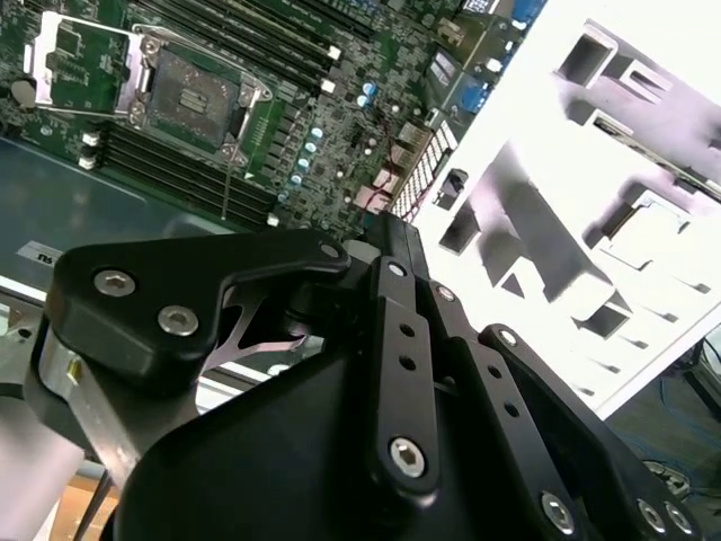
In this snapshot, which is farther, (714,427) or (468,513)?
(714,427)

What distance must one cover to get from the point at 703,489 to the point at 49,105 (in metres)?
2.615

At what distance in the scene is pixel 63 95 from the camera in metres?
0.331

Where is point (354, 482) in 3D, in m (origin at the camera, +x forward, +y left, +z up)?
(0.062, 0.001, -0.030)

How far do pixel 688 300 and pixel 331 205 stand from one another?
36.0 cm

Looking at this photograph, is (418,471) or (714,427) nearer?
(418,471)

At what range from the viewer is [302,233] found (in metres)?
0.115

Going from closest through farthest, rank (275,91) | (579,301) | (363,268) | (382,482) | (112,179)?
(382,482) < (363,268) < (579,301) < (275,91) < (112,179)

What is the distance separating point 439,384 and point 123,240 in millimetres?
293

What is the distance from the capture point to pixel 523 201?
0.362m

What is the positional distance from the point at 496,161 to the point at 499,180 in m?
0.017

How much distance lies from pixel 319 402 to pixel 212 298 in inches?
1.06

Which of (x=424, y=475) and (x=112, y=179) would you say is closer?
(x=424, y=475)

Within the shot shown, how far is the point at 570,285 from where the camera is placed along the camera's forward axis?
10.07 inches

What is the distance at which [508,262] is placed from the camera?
373 mm

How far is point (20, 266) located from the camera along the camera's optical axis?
25.9 centimetres

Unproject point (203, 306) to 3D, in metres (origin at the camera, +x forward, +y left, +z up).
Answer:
(0.078, 0.027, -0.007)

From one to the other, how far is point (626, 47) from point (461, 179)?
0.704 feet

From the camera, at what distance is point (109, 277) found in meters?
0.074

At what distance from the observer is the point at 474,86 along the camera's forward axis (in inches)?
8.23

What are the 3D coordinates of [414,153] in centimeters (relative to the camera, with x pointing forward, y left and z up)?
(32.5, -4.0, 8.3)

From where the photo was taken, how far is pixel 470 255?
41.0 cm

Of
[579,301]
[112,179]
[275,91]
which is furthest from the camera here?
[112,179]
